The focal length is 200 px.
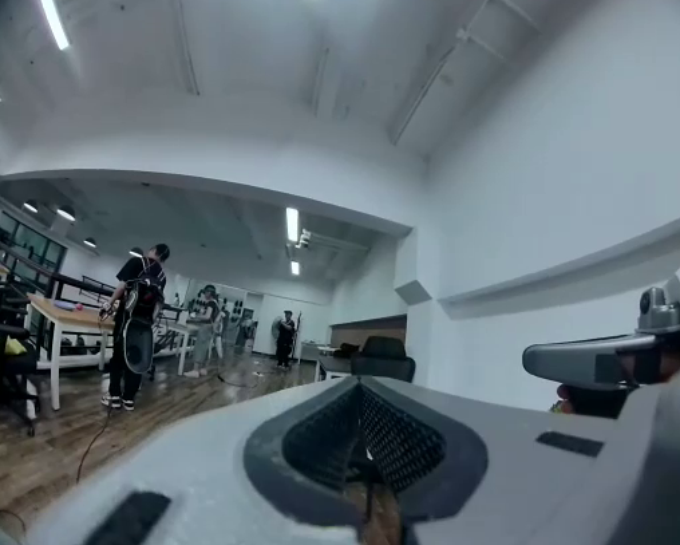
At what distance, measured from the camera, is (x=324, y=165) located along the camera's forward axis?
5.550 ft

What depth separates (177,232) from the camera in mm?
4635

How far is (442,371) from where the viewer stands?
1279 mm

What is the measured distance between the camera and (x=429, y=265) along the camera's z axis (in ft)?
5.010

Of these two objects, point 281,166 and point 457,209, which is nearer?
point 457,209

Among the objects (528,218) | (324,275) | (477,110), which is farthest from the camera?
(324,275)

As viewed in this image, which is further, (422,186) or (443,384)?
(422,186)

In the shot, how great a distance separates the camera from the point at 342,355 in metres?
2.979

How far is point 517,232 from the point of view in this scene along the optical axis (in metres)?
0.842

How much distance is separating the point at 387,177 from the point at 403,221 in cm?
48.8

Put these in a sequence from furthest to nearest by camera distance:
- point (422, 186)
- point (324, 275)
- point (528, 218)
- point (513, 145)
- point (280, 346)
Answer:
1. point (324, 275)
2. point (280, 346)
3. point (422, 186)
4. point (513, 145)
5. point (528, 218)

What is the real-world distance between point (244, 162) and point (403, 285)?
5.665 ft

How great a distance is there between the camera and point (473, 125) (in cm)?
129.9

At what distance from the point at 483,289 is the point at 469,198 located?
698mm

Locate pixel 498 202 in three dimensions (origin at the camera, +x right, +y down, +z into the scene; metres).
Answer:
(0.960, -0.437, 0.995)

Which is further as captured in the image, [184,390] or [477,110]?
[184,390]

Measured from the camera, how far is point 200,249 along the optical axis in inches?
197.40

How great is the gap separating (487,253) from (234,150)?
212.8 cm

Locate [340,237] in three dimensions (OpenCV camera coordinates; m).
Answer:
(0.009, -0.698, 4.003)

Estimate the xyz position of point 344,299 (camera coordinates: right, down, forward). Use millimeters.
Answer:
(107, 635, 4736)

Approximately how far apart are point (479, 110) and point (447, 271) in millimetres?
1434

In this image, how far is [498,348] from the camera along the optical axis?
949 mm

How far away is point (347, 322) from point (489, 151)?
3.637m
